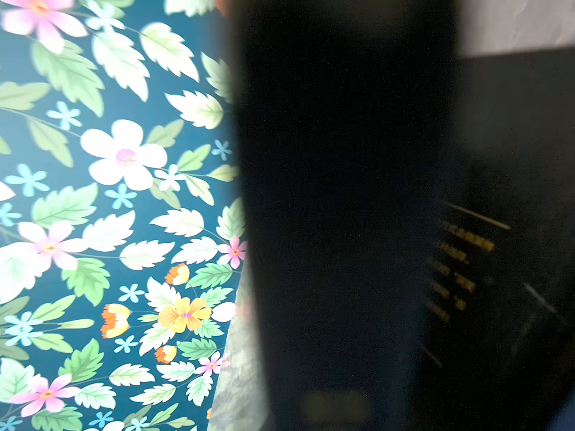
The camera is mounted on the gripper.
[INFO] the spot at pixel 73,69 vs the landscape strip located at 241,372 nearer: spot at pixel 73,69
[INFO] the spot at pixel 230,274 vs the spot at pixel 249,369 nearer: spot at pixel 249,369
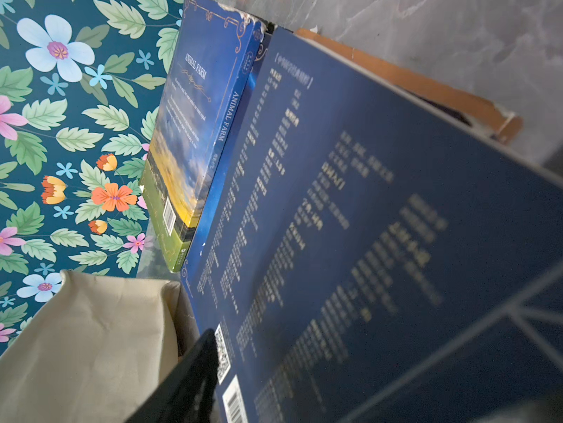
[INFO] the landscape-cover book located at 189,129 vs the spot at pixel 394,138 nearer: spot at pixel 394,138
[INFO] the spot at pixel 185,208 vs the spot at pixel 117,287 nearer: spot at pixel 185,208
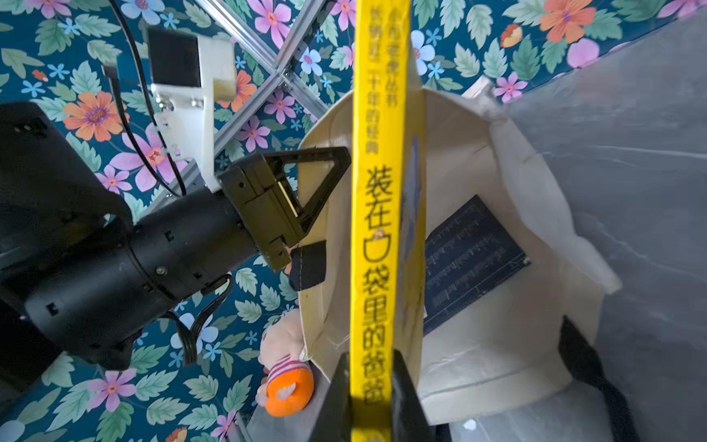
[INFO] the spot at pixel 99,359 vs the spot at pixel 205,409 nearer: spot at pixel 99,359
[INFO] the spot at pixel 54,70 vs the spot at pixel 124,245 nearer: spot at pixel 124,245
